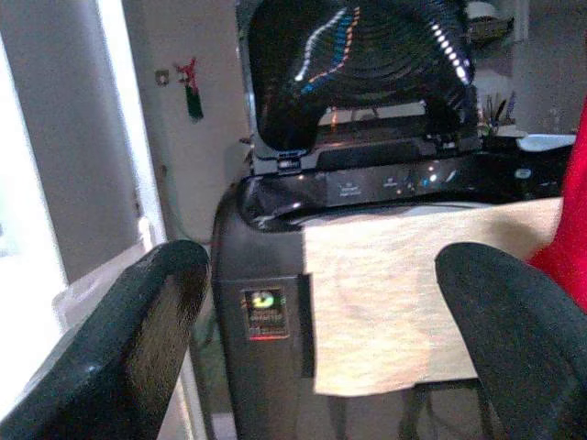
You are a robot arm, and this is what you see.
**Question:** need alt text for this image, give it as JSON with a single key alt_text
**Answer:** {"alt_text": "Robot gripper view of a dark top-loading washing machine with its lid open and a beige cloth draped over the front"}

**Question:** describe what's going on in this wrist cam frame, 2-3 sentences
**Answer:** A dark top-loading washing machine stands with its lid up, and a beige cloth hangs over its front edge. Two dark gripper fingers reach in from the bottom of the frame, and something bright red is at the right edge. Behind the machine is a pale wall with a small red and green ornament hanging on it, and there's a bright opening on the left.

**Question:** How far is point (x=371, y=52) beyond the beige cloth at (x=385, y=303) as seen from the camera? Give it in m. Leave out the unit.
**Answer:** 0.253

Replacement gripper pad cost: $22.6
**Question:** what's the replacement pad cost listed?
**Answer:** $22.6

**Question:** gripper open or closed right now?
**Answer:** The gripper is open, with its two fingers well apart.

